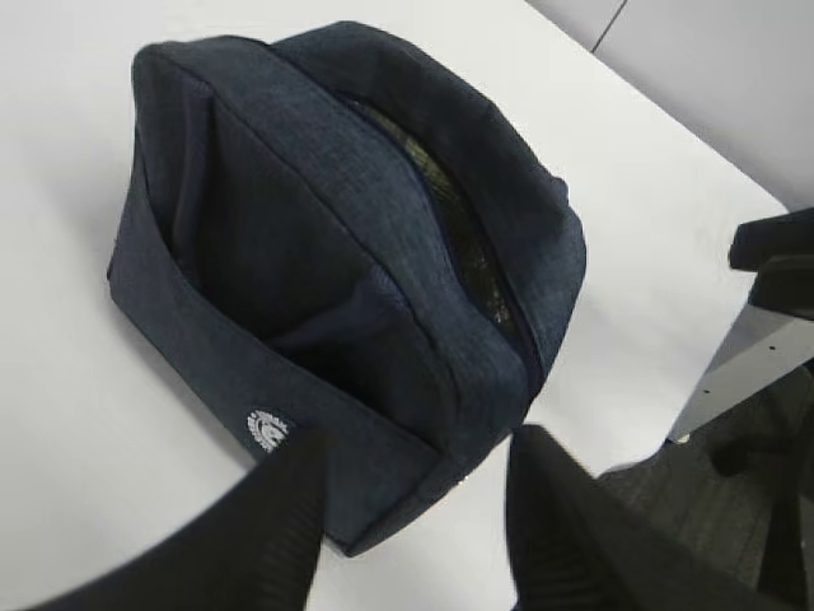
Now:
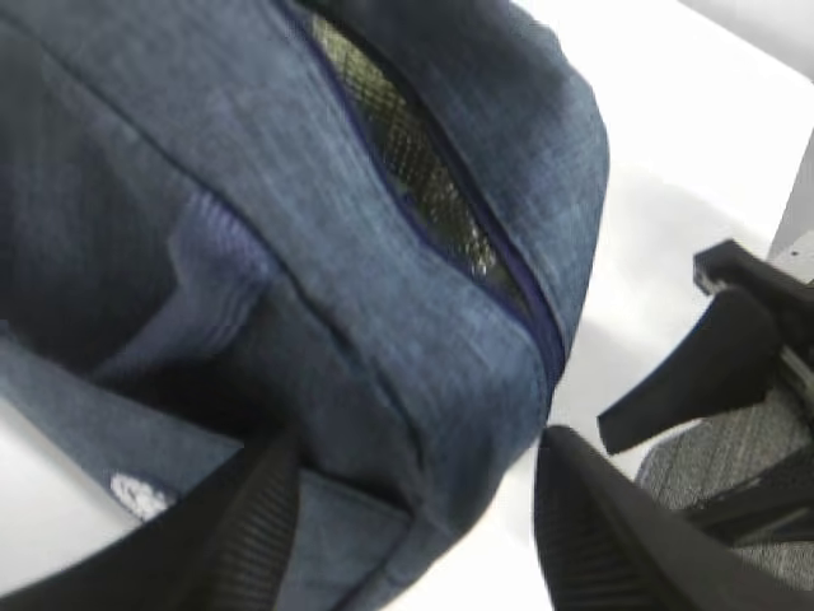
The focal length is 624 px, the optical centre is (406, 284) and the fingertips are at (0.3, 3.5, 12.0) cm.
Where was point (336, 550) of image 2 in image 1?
[389, 473]
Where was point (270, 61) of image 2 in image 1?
[407, 198]
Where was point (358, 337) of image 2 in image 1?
[440, 344]
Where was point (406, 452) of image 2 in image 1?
[450, 407]
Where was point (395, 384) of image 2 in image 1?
[453, 369]
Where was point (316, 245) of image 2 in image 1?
[422, 295]
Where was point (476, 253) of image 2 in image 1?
[495, 308]
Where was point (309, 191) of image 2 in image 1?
[419, 267]
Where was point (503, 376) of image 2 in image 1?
[505, 378]
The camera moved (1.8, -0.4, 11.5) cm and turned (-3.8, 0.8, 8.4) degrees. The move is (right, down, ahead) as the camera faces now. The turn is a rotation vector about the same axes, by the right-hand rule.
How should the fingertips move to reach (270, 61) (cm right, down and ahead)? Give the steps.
Same point in image 1: (407, 198)
Lens distortion: small
Without the rotation = (407, 198) rotated by (3.8, -0.8, -8.4) degrees = (383, 157)
Shift in x = 383 - 270 = 113 px
Pixels from centre = 383 - 406 = -23 px
Depth = (focal length * move right - pixels from centre * move ahead) / shift = (624 * 1.8 - (-23) * 11.5) / 113 = (1123.2 - (-264.5)) / 113 = 1387.7 / 113 = 12.3 cm
Right of the camera = (x - centre x) * depth / focal length = (270 - 406) * 12.3 / 624 = -2.7 cm
Down from the camera = (y - centre y) * depth / focal length = (61 - 284) * 12.3 / 624 = -4.4 cm
From the fingertips = (right, down, depth) - fingertips = (-2.7, -4.4, 12.3) - (0.3, 3.5, 12.0) = (-3.0, -7.9, 0.3) cm
Between the fingers? no
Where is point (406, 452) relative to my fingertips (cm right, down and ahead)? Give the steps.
Same point in image 1: (450, 407)
Lens distortion: small
Without the rotation = (450, 407) rotated by (3.8, -0.8, -8.4) degrees = (455, 358)
Shift in y = 358 - 452 = -94 px
Pixels from centre = 358 - 284 = 74 px
Depth = (focal length * move down - pixels from centre * move ahead) / shift = (624 * (-0.4) - 74 * 11.5) / (-94) = (-249.6 - 851) / (-94) = -1100.6 / (-94) = 11.7 cm
Right of the camera = (x - centre x) * depth / focal length = (406 - 406) * 11.7 / 624 = 0.0 cm
Down from the camera = (y - centre y) * depth / focal length = (452 - 284) * 11.7 / 624 = 3.1 cm
From the fingertips = (right, down, depth) - fingertips = (0.0, 3.1, 11.7) - (0.3, 3.5, 12.0) = (-0.3, -0.4, -0.3) cm
Between the fingers? yes
